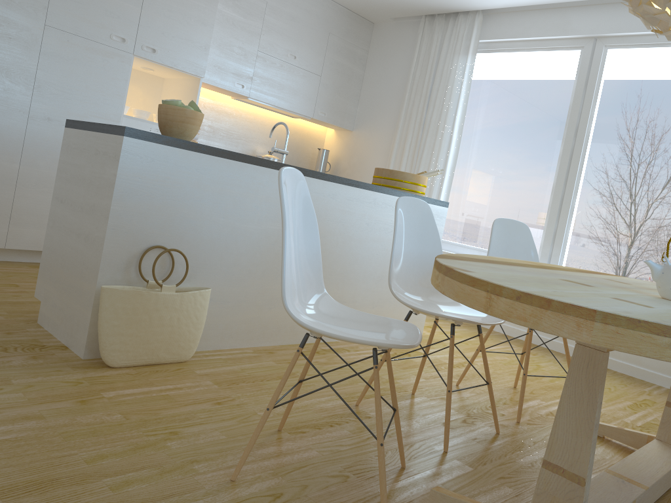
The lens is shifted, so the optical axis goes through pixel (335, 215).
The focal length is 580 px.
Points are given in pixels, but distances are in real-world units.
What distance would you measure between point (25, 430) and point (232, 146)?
4085mm

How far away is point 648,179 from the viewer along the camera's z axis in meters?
4.23

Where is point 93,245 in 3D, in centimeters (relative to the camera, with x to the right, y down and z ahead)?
(-99, 13, 237)

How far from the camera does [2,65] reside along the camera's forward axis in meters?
3.54

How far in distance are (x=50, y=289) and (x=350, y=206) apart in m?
1.59

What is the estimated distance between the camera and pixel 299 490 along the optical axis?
164 cm

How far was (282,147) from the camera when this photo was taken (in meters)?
6.00

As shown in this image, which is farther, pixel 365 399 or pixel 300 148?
pixel 300 148

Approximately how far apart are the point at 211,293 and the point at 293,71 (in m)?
3.21

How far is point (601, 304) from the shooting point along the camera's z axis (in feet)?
3.89

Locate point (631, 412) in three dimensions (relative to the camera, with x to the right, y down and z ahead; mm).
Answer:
(1595, 1068, 3126)

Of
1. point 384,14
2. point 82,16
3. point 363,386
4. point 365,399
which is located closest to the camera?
point 365,399

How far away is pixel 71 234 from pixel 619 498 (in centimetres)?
230

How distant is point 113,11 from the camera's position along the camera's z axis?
3.97 m

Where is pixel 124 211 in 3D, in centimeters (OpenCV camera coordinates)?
(-85, -1, 235)

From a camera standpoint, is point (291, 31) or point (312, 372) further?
point (291, 31)

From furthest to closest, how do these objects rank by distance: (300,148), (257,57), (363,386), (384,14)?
(300,148) → (384,14) → (257,57) → (363,386)

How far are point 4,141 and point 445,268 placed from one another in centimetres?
328

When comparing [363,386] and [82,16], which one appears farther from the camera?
[82,16]

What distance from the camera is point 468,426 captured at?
2.43 metres

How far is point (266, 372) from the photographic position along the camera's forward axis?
8.57 ft

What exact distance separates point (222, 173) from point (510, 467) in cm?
169

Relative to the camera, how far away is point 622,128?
4385 millimetres
